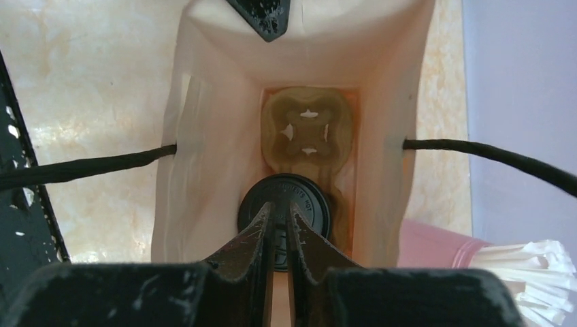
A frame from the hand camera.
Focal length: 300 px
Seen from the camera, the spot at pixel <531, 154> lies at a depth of 22.0 inches.
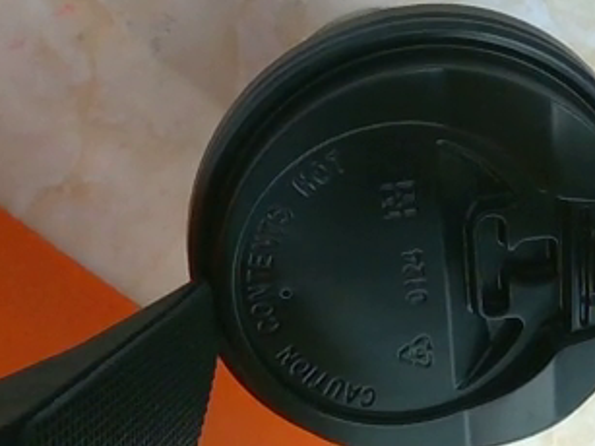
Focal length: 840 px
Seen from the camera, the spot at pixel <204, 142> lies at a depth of 10.4 inches.
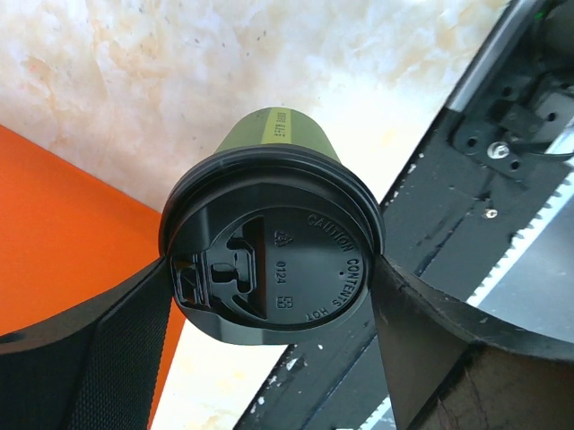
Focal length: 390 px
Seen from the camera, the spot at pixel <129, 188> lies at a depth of 12.2 inches.
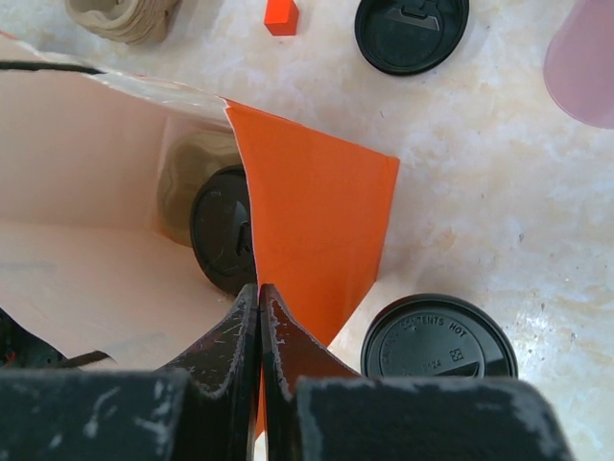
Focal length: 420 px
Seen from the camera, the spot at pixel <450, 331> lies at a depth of 9.8 inches.
